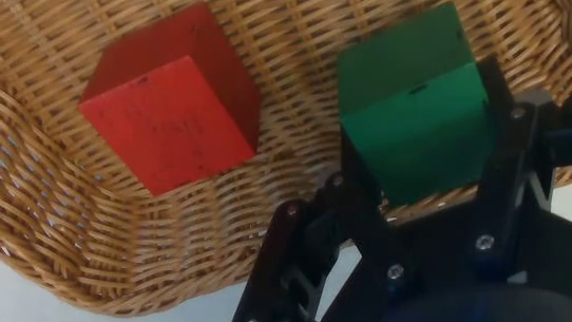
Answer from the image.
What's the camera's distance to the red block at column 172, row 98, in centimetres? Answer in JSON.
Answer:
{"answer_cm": 23.8}
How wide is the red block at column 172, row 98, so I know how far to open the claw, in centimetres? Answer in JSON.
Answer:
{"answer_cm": 6.4}
